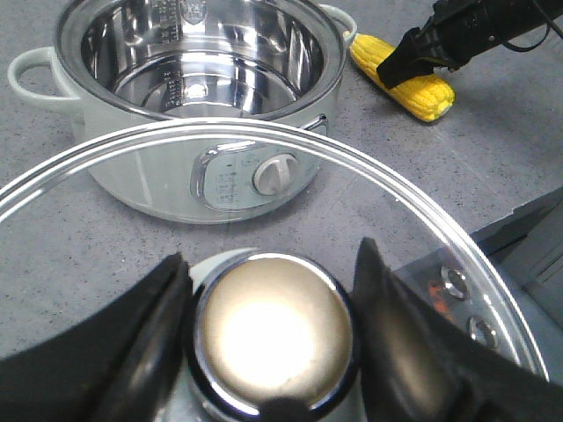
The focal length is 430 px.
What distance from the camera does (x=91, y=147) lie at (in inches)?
6.48

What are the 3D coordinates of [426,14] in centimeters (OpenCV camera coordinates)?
(24.6, -30.3, 74.4)

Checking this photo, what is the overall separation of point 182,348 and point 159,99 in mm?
404

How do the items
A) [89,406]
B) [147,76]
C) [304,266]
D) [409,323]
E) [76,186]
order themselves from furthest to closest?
[147,76] > [76,186] > [304,266] > [409,323] > [89,406]

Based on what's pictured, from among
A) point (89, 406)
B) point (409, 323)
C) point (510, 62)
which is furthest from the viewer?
point (510, 62)

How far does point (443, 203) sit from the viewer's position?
0.459 meters

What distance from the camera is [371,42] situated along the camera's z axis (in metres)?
0.582

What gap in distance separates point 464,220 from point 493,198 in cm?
5.3

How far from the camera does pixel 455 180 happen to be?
0.482 meters

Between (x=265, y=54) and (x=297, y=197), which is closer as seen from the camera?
(x=297, y=197)

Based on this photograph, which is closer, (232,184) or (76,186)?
(232,184)

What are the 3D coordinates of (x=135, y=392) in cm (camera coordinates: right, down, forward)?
(-2.6, 3.6, 7.8)

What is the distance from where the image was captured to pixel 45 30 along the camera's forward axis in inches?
22.77

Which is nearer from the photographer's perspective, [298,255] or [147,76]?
[298,255]

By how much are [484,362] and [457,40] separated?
451 mm

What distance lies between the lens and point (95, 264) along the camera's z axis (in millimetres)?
364

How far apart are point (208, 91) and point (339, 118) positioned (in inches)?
6.38

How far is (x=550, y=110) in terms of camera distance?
0.593 m

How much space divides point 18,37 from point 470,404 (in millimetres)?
660

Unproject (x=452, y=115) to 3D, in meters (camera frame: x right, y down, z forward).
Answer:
(0.220, -0.098, 0.560)

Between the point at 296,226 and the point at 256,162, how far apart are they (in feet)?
0.375

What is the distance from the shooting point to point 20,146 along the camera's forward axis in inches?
17.30

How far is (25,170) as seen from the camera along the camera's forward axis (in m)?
0.420
